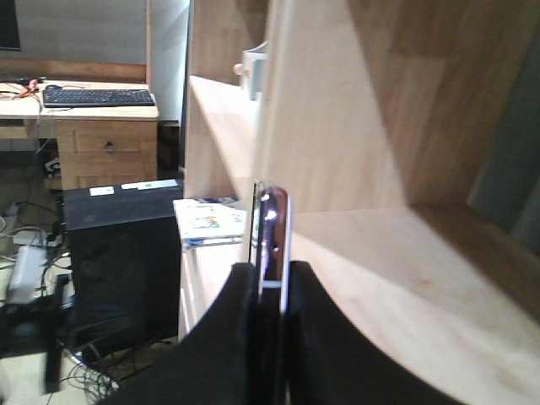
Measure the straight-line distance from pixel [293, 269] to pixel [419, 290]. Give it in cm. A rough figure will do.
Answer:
about 33 cm
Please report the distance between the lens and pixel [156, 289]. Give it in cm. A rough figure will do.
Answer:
about 151 cm
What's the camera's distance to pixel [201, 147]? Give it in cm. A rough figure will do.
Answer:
about 107 cm
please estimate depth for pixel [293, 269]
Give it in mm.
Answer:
about 110 mm
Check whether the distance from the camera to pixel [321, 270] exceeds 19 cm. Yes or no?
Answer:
yes
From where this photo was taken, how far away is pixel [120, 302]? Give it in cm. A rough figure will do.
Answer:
about 147 cm
